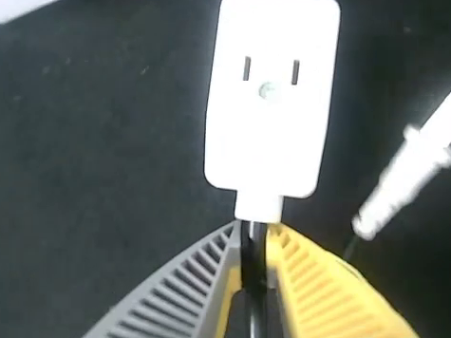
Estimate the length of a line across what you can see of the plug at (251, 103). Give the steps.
Actual span ~ 3.0 cm
Opposite edges: (208, 98), (328, 113)
Apparent span = sqrt((328 - 208)**2 + (113 - 98)**2) = 121 px
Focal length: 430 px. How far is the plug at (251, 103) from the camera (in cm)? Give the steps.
Depth = focal length * actual span / apparent span = 430 * 3.0 / 121 = 10.7 cm
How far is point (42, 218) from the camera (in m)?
0.153
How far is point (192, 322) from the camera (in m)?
0.087
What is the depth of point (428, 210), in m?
0.148
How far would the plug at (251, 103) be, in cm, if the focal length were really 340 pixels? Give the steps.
Depth = focal length * actual span / apparent span = 340 * 3.0 / 121 = 8.4 cm
